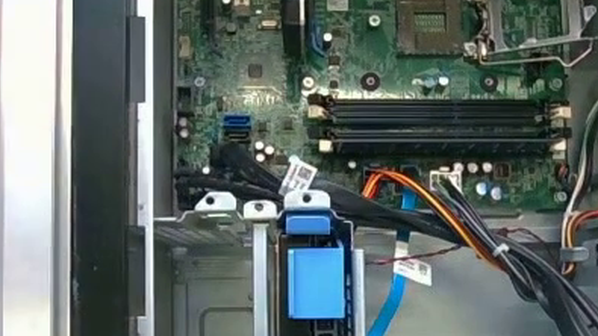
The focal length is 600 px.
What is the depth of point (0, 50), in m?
0.381
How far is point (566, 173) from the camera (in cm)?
36.7
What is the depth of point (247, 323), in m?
0.376
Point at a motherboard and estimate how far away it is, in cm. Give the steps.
Pixel: (365, 26)
Opposite edges: (177, 43), (566, 49)
Size in pixels = sqrt((566 - 177)^2 + (49 - 43)^2) = 389 px
Real size: about 23.8 cm
Depth = focal length * real size / size in pixels = 600 * 23.8 / 389 = 36.7 cm
